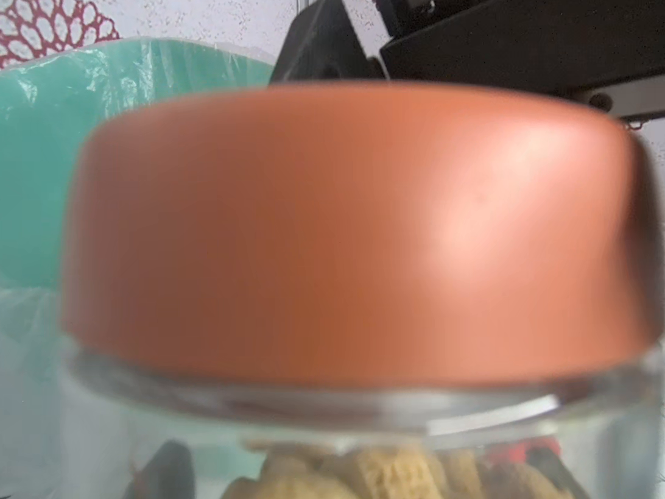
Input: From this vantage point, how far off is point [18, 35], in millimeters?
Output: 437 mm
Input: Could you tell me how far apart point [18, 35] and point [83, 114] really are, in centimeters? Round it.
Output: 24 cm
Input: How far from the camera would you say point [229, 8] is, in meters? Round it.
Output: 0.65 m
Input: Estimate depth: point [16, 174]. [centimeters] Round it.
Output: 26 cm
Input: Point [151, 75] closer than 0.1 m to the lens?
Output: no
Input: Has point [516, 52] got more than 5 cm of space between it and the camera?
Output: yes
